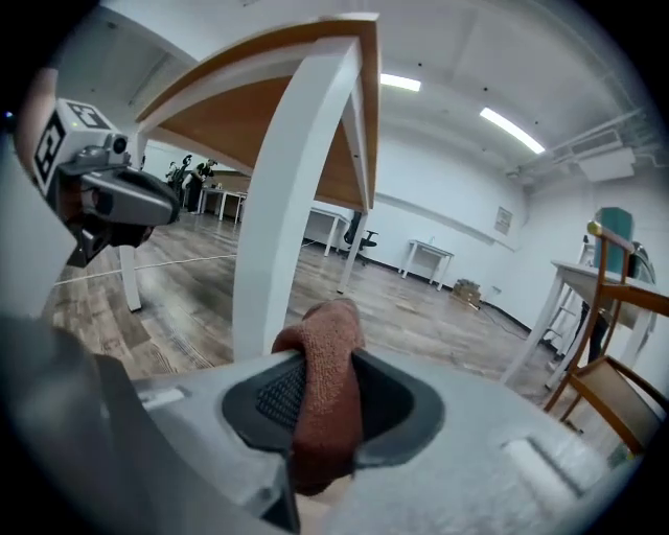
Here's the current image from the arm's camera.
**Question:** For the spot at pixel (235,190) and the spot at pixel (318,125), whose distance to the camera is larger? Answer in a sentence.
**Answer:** The spot at pixel (235,190) is deeper.

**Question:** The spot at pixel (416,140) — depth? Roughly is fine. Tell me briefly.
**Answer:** Close to 2.5 m.

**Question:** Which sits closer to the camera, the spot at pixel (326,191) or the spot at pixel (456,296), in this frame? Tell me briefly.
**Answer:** Should be the spot at pixel (326,191).

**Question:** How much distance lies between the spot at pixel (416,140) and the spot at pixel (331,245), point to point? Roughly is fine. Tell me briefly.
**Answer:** Estimated: 2.9 m.

